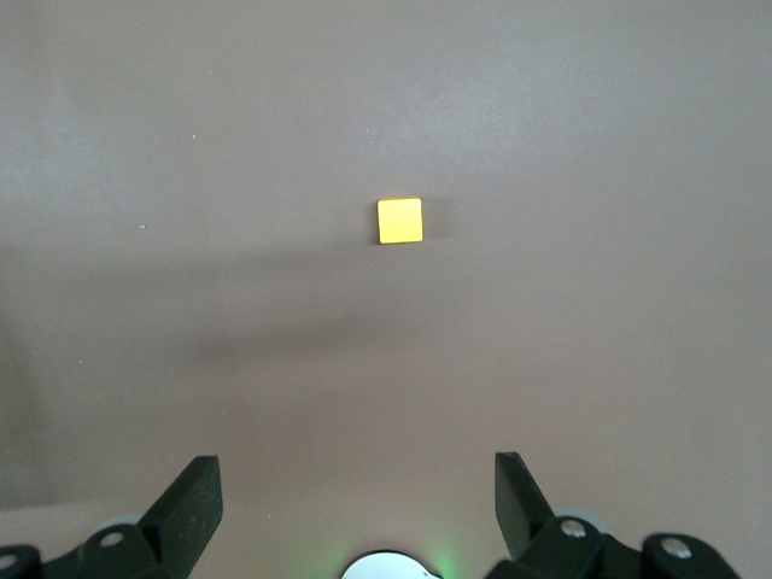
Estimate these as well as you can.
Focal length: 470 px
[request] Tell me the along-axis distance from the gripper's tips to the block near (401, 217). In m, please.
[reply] 0.415 m ahead.
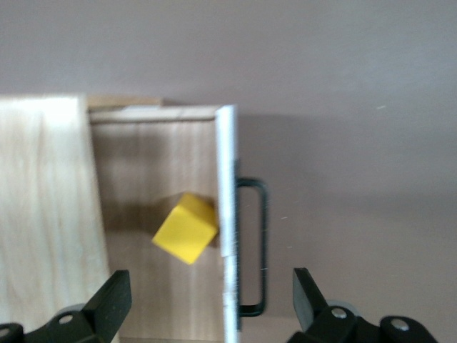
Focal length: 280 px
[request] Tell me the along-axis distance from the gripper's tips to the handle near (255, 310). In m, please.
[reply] 0.134 m ahead.
